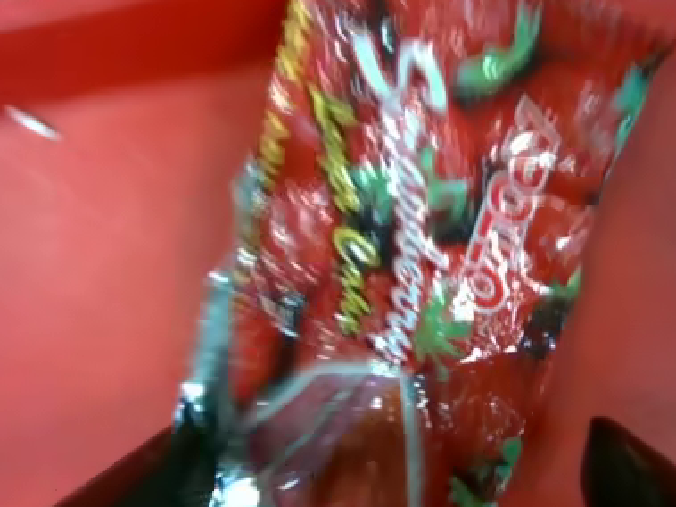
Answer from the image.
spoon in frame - No.
point (207,497) depth from viewpoint - 0.097 meters.
